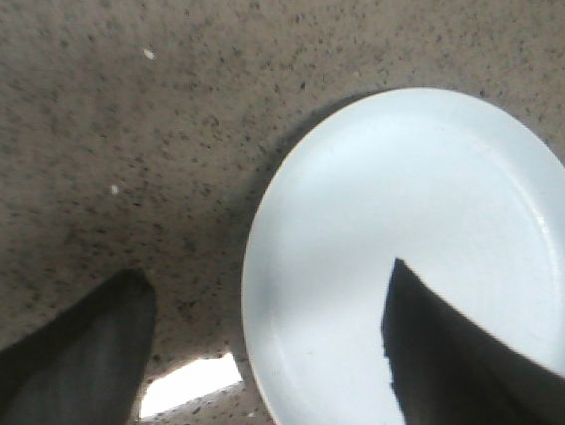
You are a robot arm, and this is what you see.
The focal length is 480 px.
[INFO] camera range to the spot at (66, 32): 19.5cm
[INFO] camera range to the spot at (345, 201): 22.2cm
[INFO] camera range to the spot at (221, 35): 21.4cm
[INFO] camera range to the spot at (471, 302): 23.9cm
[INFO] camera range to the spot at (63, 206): 19.0cm
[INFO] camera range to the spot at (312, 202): 21.6cm
